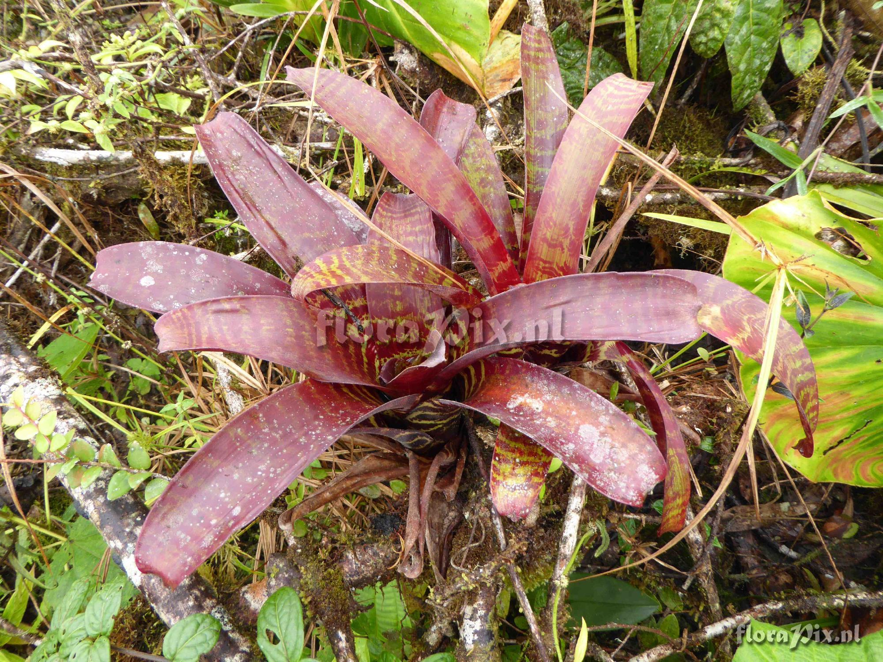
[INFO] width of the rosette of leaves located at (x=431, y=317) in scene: 439 mm.
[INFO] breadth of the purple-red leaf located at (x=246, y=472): 55 mm.
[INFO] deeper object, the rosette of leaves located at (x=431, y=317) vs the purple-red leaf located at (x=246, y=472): The rosette of leaves.
